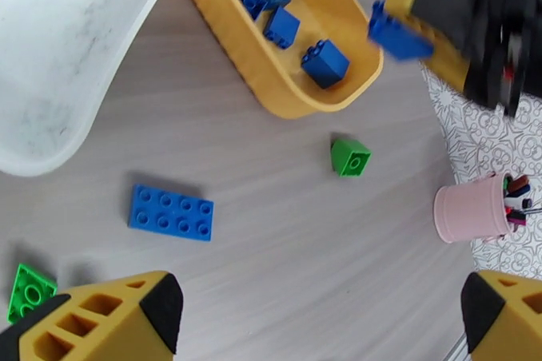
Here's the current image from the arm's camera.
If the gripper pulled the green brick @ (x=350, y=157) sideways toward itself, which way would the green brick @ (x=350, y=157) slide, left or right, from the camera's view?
Left
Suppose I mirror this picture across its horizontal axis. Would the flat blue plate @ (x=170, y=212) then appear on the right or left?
Left
